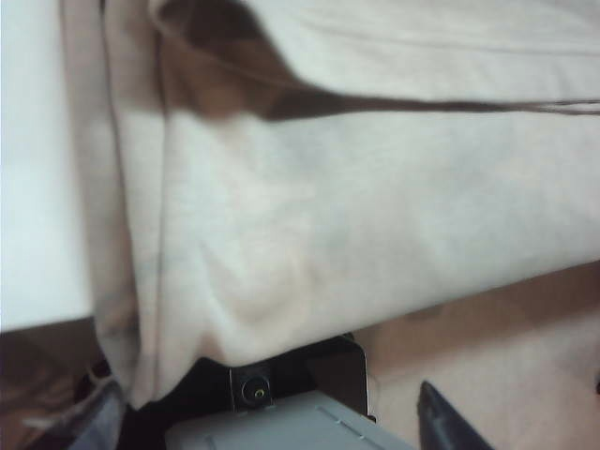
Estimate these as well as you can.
I'd like the distance from the camera to the T-shirt at pixel [356, 207]. Report lengths in cm. Round it. Reply in plain English.
Answer: I'd estimate 15 cm.
Camera distance of pixel [91, 22] in cm? Round it. Reply in plain English.
Answer: Roughly 11 cm from the viewpoint.
which one is more distant pixel [442, 329] or pixel [165, 292]
Reply in plain English.
Answer: I think pixel [442, 329].
Along the viewing direction, how far away is pixel [231, 145] in cm? Round it. Reply in plain English.
Answer: Approximately 13 cm.
